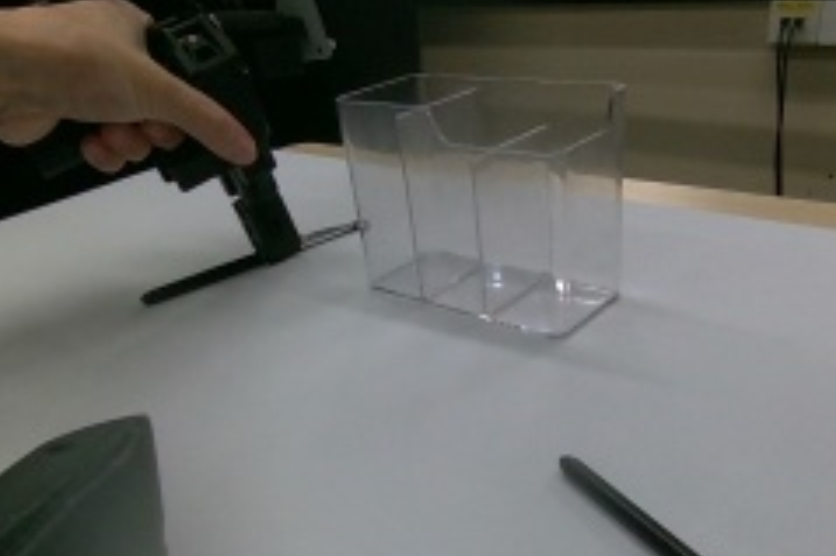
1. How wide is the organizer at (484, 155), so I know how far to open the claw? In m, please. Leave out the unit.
0.130
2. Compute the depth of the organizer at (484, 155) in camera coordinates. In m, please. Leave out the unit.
0.321
